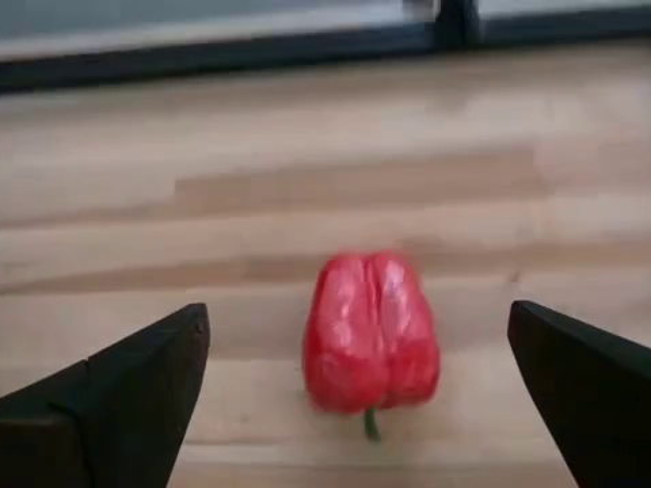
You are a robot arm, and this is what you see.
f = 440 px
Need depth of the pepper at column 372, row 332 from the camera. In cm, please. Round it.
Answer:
It's roughly 21 cm from the lens.
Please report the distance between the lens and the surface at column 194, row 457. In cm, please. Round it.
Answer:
It's roughly 25 cm from the lens.
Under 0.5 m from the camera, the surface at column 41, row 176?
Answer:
Yes.
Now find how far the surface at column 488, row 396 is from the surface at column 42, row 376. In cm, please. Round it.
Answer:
Approximately 27 cm.
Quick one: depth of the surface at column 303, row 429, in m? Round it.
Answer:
Around 0.25 m.
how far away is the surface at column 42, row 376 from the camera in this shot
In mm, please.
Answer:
Close to 269 mm.
